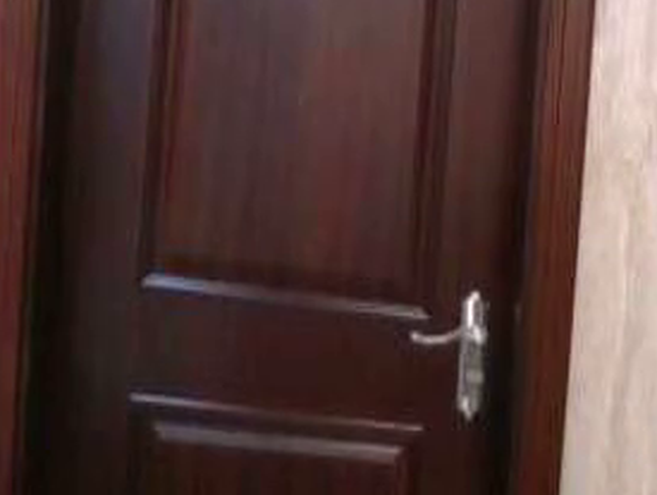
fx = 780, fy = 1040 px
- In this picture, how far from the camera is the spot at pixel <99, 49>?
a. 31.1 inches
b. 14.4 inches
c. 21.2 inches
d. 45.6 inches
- d
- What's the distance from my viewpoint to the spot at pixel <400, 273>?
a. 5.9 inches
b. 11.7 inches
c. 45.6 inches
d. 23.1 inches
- c
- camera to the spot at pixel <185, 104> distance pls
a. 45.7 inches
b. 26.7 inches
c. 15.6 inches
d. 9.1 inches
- a
